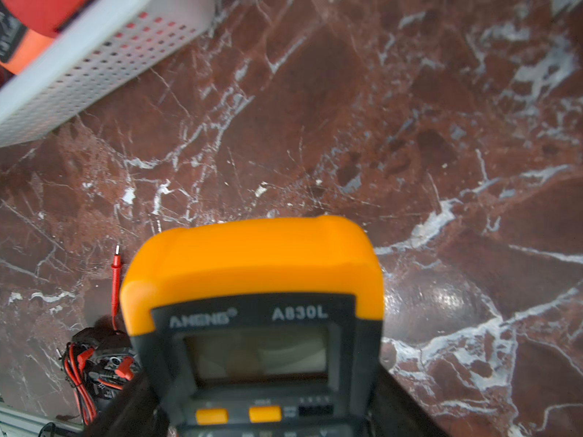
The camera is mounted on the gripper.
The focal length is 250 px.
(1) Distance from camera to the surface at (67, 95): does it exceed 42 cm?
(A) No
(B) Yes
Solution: (A) No
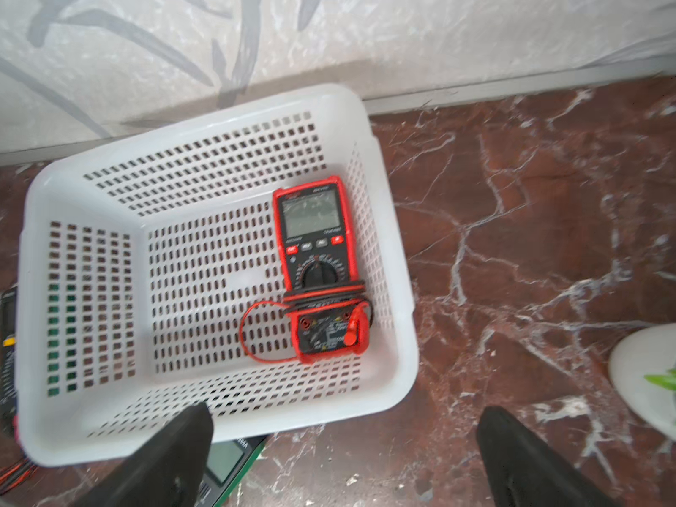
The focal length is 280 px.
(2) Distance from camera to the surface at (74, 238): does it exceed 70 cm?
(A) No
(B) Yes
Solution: (A) No
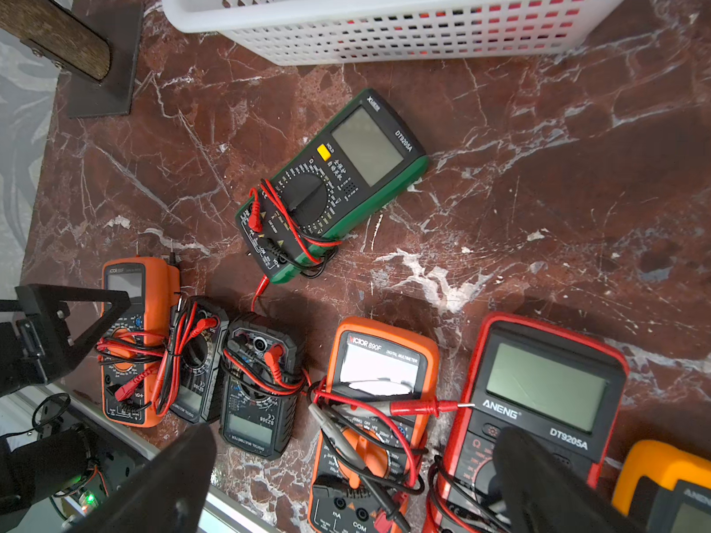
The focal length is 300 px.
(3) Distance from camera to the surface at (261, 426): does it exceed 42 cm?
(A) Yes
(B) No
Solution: (B) No
